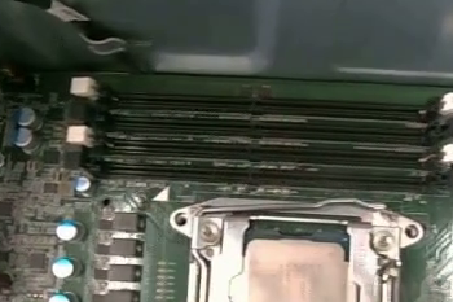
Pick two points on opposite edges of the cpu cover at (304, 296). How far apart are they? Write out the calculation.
Actual size ≈ 8.3 cm
Endpoints: (188, 294), (399, 298)
Size in pixels = √((399 − 188)² + (298 − 294)²) = 211 px
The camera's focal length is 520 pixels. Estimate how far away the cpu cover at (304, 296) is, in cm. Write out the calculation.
Distance = focal length × actual size ÷ size in pixels = 520 × 8.3 ÷ 211 = 20.5 cm
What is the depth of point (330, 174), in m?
0.211
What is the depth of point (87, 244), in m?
0.211
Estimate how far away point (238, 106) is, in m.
0.215
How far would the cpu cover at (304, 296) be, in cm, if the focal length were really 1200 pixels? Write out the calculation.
Distance = focal length × actual size ÷ size in pixels = 1200 × 8.3 ÷ 211 = 47.2 cm
